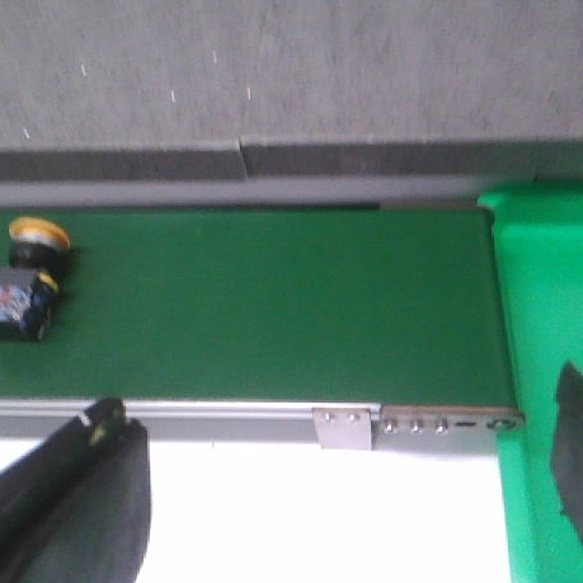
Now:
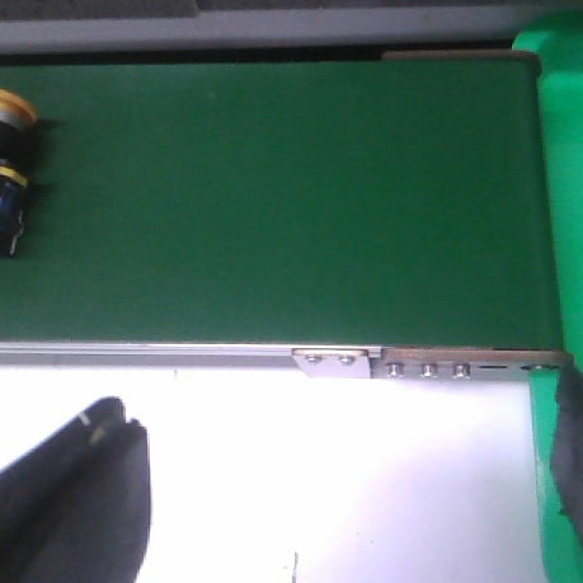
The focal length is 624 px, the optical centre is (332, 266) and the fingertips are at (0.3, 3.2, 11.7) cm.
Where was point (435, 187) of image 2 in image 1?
[416, 292]
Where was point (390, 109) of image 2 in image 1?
[384, 241]
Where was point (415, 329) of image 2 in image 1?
[405, 392]
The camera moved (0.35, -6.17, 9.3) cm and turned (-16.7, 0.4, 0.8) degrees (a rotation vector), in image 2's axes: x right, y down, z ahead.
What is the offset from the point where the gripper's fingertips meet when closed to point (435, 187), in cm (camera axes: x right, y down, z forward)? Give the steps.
Match in image 1: (416, 292)
Lens distortion: small
Without the rotation = (416, 292) rotated by (16.7, -0.4, -0.8) degrees = (413, 106)
Disparity in y = 106 - 187 = -81 px
Pixels from centre = 106 - 266 = -160 px
Depth = (focal length * move down - pixels from centre * move ahead) / disparity = (624 * (-6.17) - (-160) * 9.3) / (-81) = (-3850.08 - (-1488)) / (-81) = -2362.08 / (-81) = 29.2 cm
Right of the camera = (x - centre x) * depth / focal length = (435 - 332) * 29.2 / 624 = 4.8 cm
Down from the camera = (y - centre y) * depth / focal length = (187 - 266) * 29.2 / 624 = -3.7 cm
Offset = (right, down, depth) - fingertips = (4.8, -3.7, 29.2) - (0.3, 3.2, 11.7) = (4.5, -6.9, 17.5) cm
If I closed now, would that point be between the fingertips? no
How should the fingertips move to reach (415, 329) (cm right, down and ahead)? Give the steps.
Match in image 1: (405, 392)
Lens distortion: small
Without the rotation = (405, 392) rotated by (16.7, -0.4, -0.8) degrees = (400, 207)
Disparity in y = 207 - 329 = -122 px
Pixels from centre = 207 - 266 = -59 px
Depth = (focal length * move down - pixels from centre * move ahead) / disparity = (624 * (-6.17) - (-59) * 9.3) / (-122) = (-3850.08 - (-548.7)) / (-122) = -3301.38 / (-122) = 27.1 cm
Right of the camera = (x - centre x) * depth / focal length = (415 - 332) * 27.1 / 624 = 3.6 cm
Down from the camera = (y - centre y) * depth / focal length = (329 - 266) * 27.1 / 624 = 2.7 cm
Offset = (right, down, depth) - fingertips = (3.6, 2.7, 27.1) - (0.3, 3.2, 11.7) = (3.3, -0.5, 15.4) cm
If I closed now, would that point be between the fingertips? no
